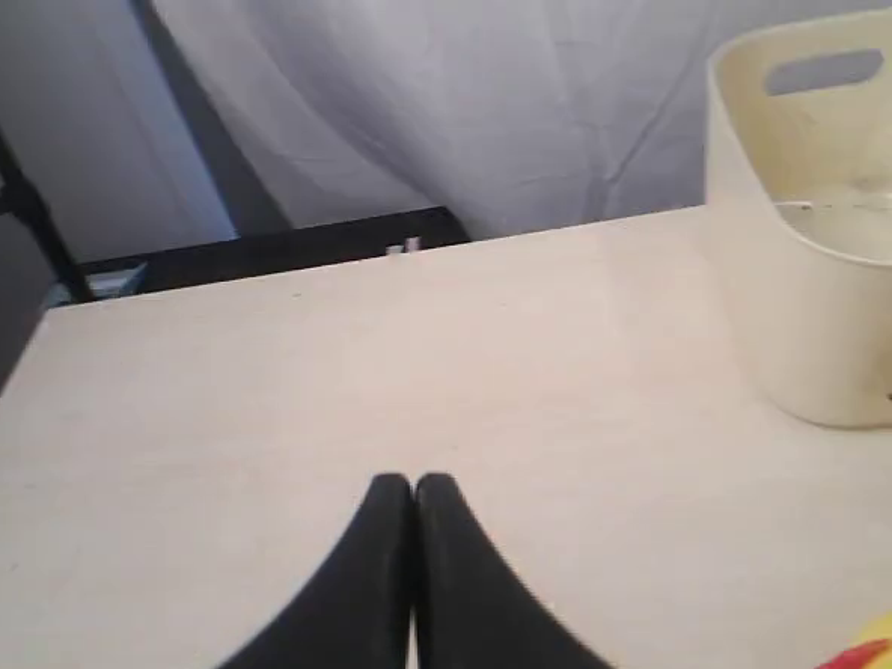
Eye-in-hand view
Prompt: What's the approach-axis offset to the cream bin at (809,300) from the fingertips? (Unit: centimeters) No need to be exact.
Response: 26

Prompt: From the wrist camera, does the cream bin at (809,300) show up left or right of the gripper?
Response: right

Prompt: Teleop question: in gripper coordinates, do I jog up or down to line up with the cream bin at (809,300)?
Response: down

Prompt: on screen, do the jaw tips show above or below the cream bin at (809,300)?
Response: below

